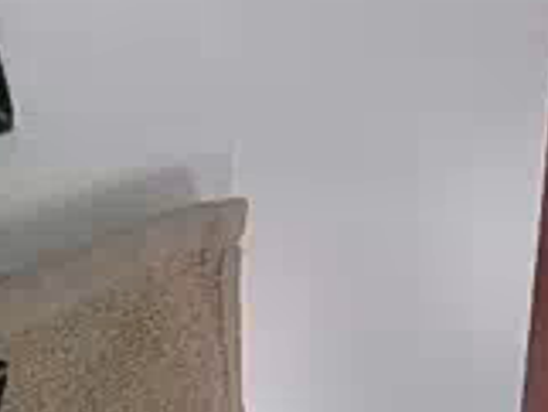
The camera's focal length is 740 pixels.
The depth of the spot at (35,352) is 22.8 cm.
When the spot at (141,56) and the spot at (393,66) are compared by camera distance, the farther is the spot at (393,66).
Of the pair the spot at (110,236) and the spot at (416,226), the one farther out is the spot at (416,226).
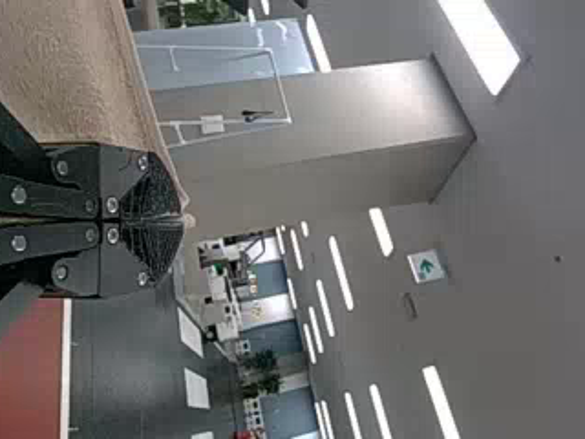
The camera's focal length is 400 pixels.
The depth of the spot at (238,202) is 243.9 cm.
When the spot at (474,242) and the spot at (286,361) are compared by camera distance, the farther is the spot at (286,361).
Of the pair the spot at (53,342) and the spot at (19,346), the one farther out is the spot at (53,342).
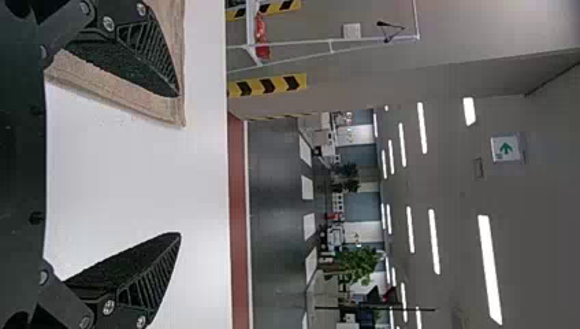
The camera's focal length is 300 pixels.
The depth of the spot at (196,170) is 51.5 cm.
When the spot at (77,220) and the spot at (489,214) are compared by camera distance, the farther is the spot at (489,214).
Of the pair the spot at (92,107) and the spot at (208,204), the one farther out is the spot at (208,204).
